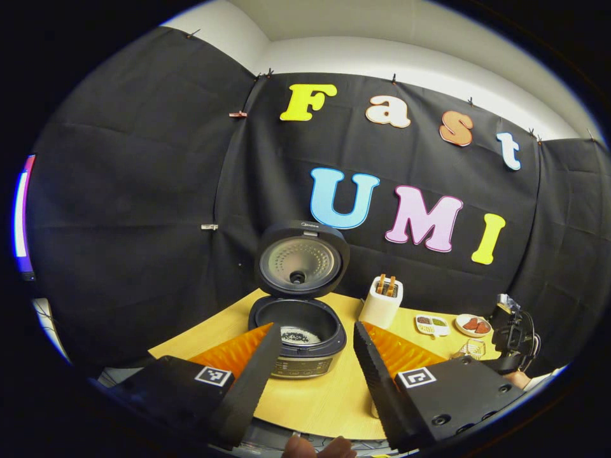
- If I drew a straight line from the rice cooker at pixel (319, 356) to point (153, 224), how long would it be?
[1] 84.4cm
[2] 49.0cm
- [1] 84.4cm
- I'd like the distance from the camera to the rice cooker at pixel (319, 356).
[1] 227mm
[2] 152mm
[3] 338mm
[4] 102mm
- [3] 338mm
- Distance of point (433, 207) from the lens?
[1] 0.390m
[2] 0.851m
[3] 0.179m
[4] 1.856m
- [2] 0.851m
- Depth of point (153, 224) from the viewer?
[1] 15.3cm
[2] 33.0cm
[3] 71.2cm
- [3] 71.2cm
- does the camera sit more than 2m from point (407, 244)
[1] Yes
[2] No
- [2] No
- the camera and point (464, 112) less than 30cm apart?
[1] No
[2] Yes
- [1] No
